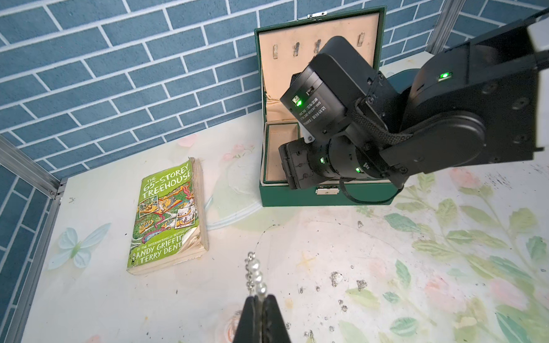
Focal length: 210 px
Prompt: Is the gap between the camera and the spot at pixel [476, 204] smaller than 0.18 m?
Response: no

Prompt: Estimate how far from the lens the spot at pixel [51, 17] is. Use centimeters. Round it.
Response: The spot at pixel [51, 17] sits about 35 cm away.

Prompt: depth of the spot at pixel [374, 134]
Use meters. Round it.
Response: Around 0.17 m.

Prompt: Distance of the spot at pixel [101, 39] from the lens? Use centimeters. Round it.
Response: 39 cm, roughly.

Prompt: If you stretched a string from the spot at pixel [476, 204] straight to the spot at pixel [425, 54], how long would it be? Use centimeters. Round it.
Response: I get 56 cm.

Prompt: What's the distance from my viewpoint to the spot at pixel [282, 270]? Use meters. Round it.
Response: 0.33 m.

